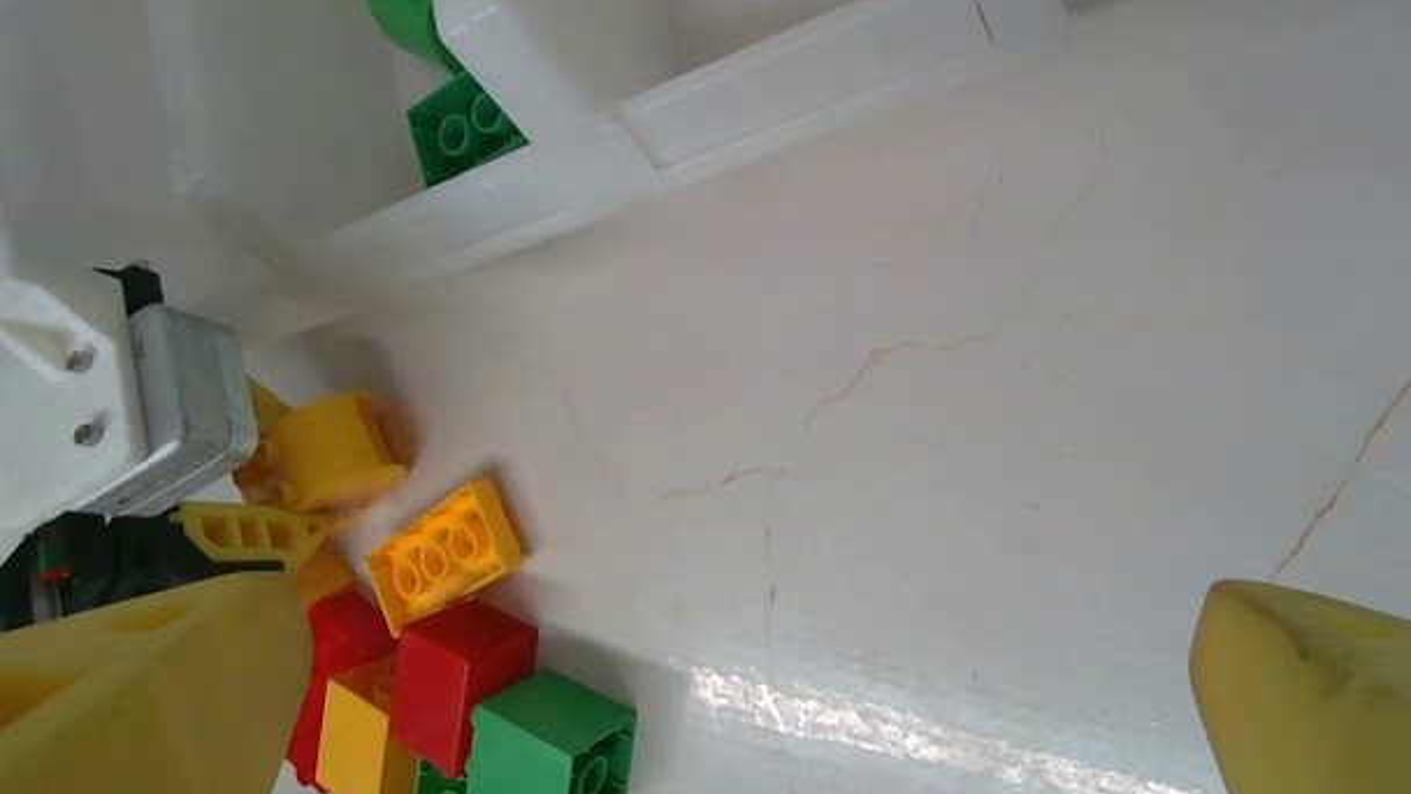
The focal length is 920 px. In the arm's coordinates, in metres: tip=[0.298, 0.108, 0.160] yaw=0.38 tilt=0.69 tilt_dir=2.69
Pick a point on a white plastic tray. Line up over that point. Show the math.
White plastic tray: pixel (790, 87)
Going straight down, the gripper lands at: (1044, 447)
Gap right in the picture: about -0.050 m
Gap up in the picture: about 0.086 m
Picture right, in the arm's axes = (cos(yaw), sin(yaw)) = (cos(0.38), sin(0.38)) = (0.929, 0.371)
Picture up, in the arm's axes = (-sin(yaw), cos(yaw)) = (-0.371, 0.929)
Move = gap right * picture right + gap up * picture up = -0.050 * (0.929, 0.371) + 0.086 * (-0.371, 0.929) = (-0.078, 0.061) m
New position = tip + move = (0.298, 0.108) + (-0.078, 0.061) = (0.220, 0.169) m
Length of the move = sqrt((-0.078)^2 + 0.061^2) = 0.099 m
Lined up to begin with (within 0.02 m)? 0.099 >= 0.02, so no
